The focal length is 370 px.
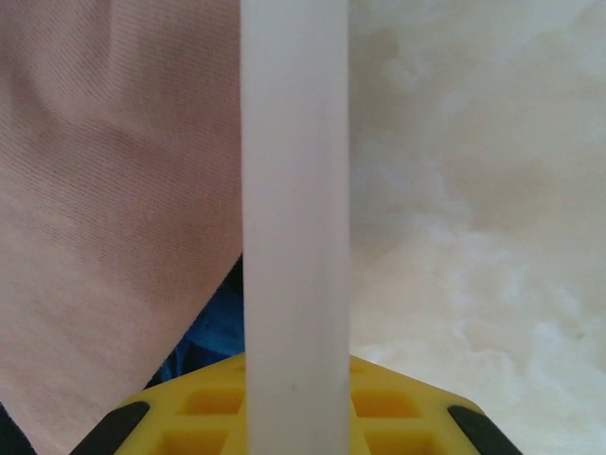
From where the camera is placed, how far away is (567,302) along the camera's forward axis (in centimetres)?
12.3

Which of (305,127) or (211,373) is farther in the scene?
(211,373)

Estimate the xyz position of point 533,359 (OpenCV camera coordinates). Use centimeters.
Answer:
(8.2, 4.5, 12.8)

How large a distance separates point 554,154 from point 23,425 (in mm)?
222

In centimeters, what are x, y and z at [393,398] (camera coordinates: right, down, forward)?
(1.9, 3.2, 7.2)

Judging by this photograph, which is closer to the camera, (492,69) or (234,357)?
(234,357)

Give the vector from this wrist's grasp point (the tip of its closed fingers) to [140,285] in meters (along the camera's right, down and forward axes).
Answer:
(-0.053, -0.016, 0.030)

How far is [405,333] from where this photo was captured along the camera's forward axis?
0.145 meters

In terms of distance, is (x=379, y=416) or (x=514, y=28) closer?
(x=379, y=416)

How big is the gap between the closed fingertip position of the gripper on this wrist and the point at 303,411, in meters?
0.045

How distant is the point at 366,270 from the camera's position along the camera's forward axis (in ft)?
0.490

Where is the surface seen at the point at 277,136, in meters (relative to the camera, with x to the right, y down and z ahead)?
(-0.002, -0.012, 0.047)

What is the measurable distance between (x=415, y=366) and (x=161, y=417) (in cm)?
11.0

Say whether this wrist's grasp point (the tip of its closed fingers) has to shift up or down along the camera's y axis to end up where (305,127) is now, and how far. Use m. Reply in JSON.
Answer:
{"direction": "up", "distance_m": 0.047}

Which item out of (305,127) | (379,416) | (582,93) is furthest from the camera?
(582,93)

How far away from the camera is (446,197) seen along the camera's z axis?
136 millimetres

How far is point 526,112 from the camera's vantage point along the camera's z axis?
12.5cm

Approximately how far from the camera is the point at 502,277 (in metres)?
0.130

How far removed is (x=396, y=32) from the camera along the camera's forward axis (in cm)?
14.0

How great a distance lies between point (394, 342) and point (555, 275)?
0.061 metres

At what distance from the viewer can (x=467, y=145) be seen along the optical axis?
0.133m

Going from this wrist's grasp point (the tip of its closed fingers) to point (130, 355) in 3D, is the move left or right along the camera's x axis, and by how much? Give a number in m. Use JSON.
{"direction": "left", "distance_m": 0.058}

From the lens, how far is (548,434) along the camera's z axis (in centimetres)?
12.7

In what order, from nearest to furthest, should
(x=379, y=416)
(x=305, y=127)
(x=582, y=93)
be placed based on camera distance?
(x=305, y=127)
(x=379, y=416)
(x=582, y=93)

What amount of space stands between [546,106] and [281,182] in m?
0.119
